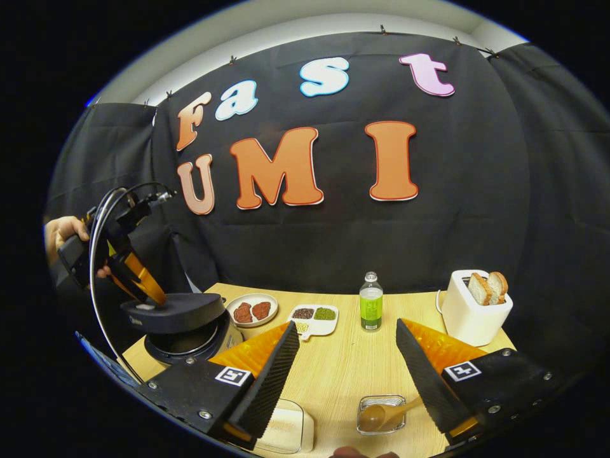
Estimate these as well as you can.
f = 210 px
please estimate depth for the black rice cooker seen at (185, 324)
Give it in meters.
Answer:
0.280 m.
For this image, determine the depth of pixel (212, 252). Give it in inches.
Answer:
37.4 in.
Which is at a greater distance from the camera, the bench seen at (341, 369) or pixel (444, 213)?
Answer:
Pixel (444, 213).
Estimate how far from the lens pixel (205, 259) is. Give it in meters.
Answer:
0.983 m.
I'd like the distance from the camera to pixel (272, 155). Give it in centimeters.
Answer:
70.9 cm.
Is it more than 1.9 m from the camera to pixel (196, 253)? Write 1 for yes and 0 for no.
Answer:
0
